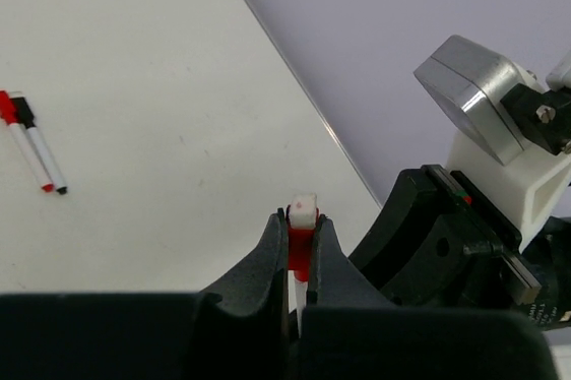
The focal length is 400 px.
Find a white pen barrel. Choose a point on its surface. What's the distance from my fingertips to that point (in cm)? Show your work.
Where the fingertips would meet: pixel (307, 225), depth ≈ 14.9 cm
White pen barrel: pixel (42, 147), depth ≈ 38.4 cm
Forward = object depth - fingertip depth = 38.4 - 14.9 = 23.5 cm
Right of the fingertips ≈ -26.9 cm
Down from the fingertips ≈ -4.8 cm
Distance = √(forward² + right² + down²) = √(23.5² + (-26.9)² + (-4.8)²) = 36.0 cm
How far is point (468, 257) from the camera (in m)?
0.144
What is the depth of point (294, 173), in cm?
62.7
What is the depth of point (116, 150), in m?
0.442
